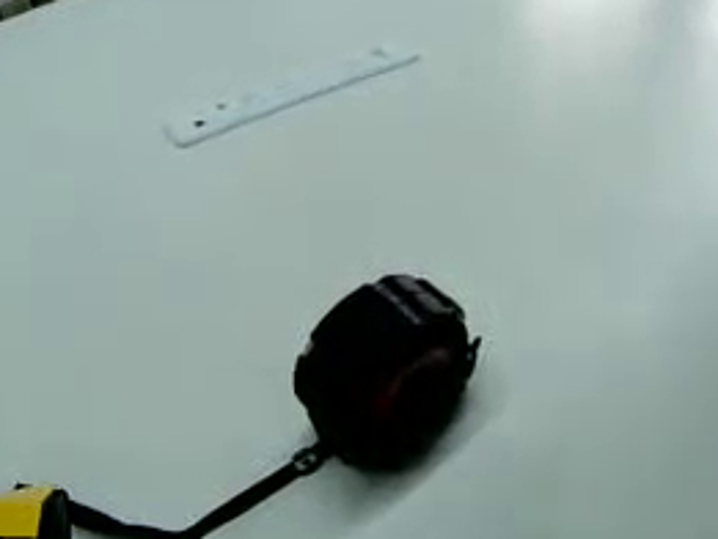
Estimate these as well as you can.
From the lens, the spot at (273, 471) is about 11.4in away.
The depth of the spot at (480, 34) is 27.1in.
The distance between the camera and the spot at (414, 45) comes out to 25.9in.
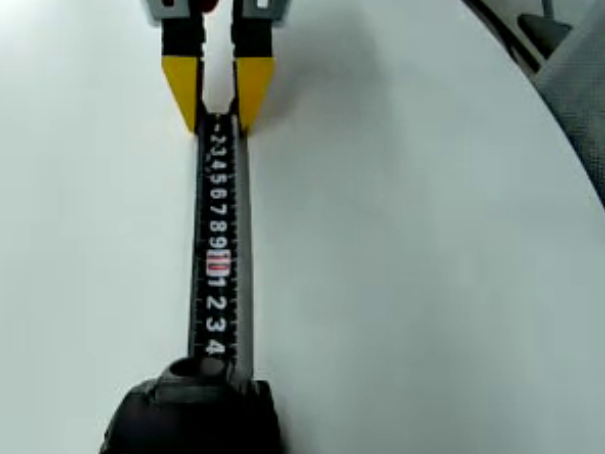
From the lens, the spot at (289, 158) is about 9.8in away.
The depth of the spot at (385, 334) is 7.5in.
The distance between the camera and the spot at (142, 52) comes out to 12.4in.
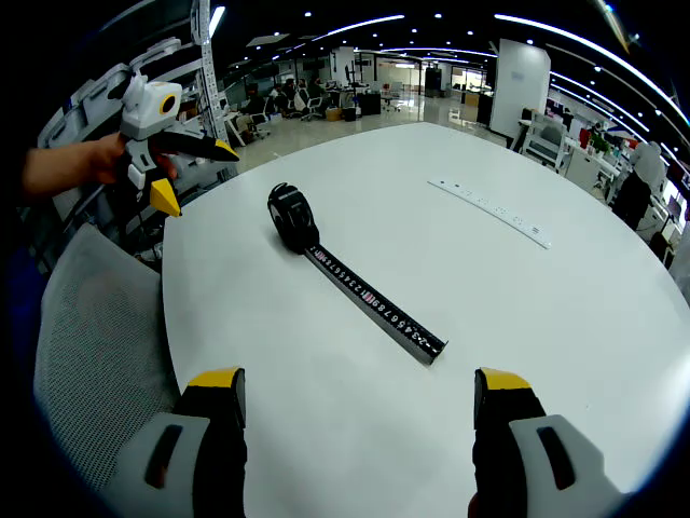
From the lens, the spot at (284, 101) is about 179.6in away.
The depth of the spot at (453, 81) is 172.9in.
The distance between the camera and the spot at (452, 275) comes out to 11.5in.
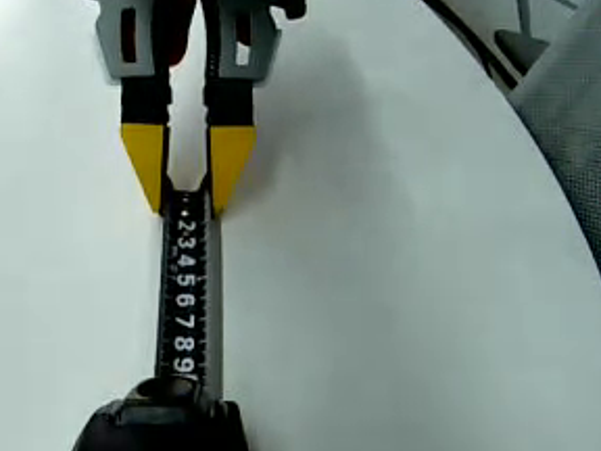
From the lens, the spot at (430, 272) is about 8.6in away.
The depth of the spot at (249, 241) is 8.4in.
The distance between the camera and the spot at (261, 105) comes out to 11.2in.
